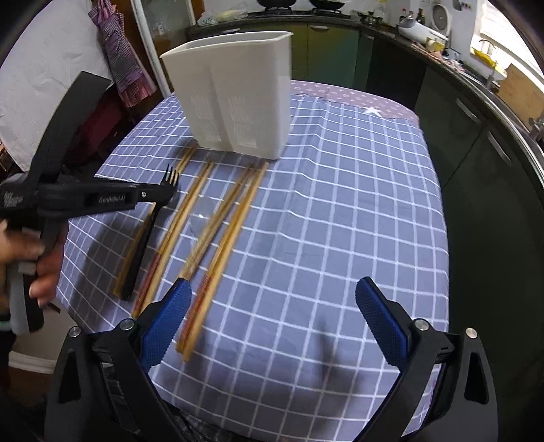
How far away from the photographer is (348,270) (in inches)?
7.97

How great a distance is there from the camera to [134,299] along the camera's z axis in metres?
0.202

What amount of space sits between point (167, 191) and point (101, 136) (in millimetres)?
1269

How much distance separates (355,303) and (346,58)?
1.786 m

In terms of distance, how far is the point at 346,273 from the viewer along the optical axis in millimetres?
201

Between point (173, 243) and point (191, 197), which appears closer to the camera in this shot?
point (173, 243)

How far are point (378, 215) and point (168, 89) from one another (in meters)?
1.305

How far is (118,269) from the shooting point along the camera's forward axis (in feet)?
0.727

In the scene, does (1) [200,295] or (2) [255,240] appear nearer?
(1) [200,295]

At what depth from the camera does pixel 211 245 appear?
0.229 meters

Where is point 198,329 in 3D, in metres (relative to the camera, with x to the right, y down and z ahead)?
(-0.072, 0.106, 0.183)

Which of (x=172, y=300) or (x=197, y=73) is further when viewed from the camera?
(x=197, y=73)

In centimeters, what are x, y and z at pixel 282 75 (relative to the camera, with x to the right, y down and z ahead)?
(1.4, -15.8, 18.1)

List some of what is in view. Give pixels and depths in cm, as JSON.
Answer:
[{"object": "checked tablecloth", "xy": [340, 221], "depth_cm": 23.0}]

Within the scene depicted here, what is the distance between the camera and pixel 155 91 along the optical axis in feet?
3.236

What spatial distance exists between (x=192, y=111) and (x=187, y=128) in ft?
0.469

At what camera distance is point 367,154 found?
27.8cm

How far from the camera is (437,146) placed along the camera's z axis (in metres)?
0.594
